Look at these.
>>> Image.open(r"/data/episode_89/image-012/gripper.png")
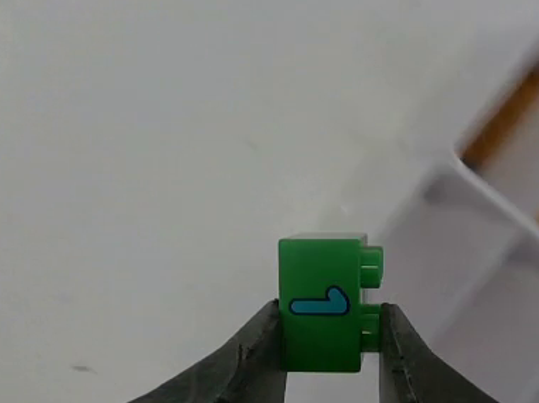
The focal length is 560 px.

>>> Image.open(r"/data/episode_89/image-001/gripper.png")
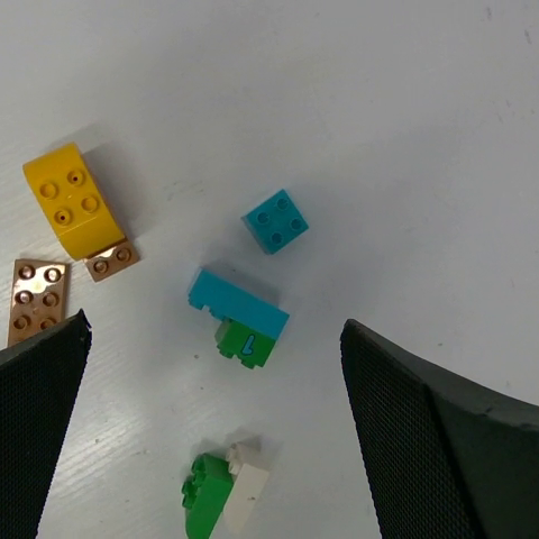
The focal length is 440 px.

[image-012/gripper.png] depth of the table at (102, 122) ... 277 mm.
